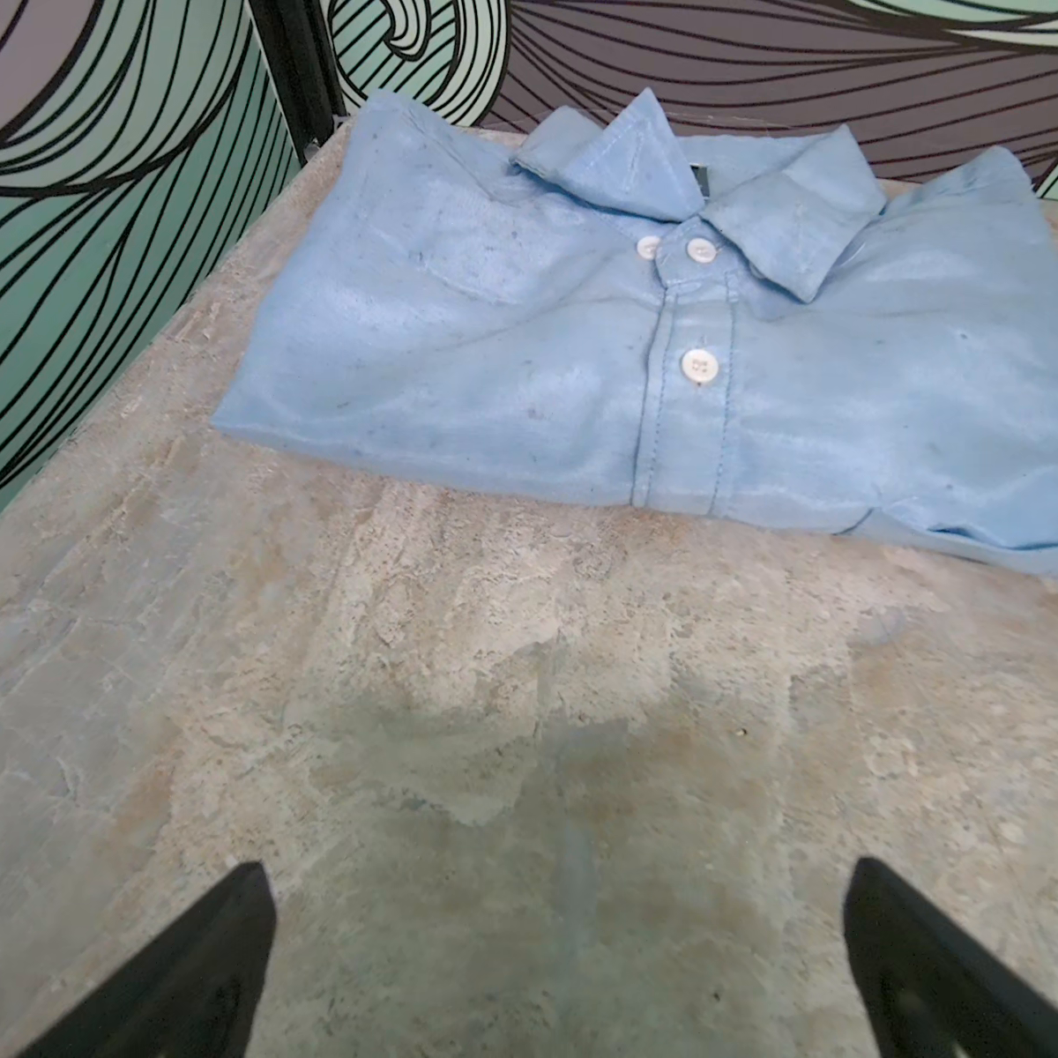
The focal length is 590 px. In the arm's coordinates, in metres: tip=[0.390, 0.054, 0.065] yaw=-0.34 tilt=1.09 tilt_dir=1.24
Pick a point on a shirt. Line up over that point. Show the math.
Shirt: at (685, 367)
Spot straight below the gripper: (555, 921)
Error right in the picture ≈ 0.043 m
Error up in the picture ≈ 0.139 m
Picture right, in the arm's axes = (cos(yaw), sin(yaw)) = (cos(-0.34), sin(-0.34)) = (0.943, -0.333)
Picture up, in the arm's axes = (-sin(yaw), cos(yaw)) = (0.333, 0.943)
Move = error right * picture right + error up * picture up = 0.043 * (0.943, -0.333) + 0.139 * (0.333, 0.943) = (0.087, 0.117) m
New position = tip + move = (0.390, 0.054) + (0.087, 0.117) = (0.477, 0.171) m
Distance to move = sqrt(0.087^2 + 0.117^2) = 0.146 m
Lined up to begin with (within 0.02 m)? 0.146 >= 0.02, so no
